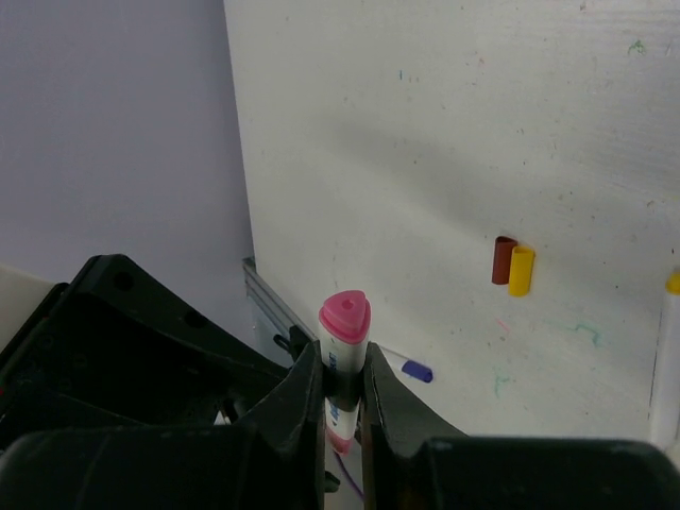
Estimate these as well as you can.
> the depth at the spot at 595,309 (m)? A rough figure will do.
Around 0.23 metres.
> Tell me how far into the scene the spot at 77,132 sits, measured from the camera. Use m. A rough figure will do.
Around 0.54 metres.
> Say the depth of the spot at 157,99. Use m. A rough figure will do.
Its depth is about 0.58 metres.
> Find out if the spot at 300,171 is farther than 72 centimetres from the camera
No
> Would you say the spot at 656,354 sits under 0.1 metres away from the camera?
No
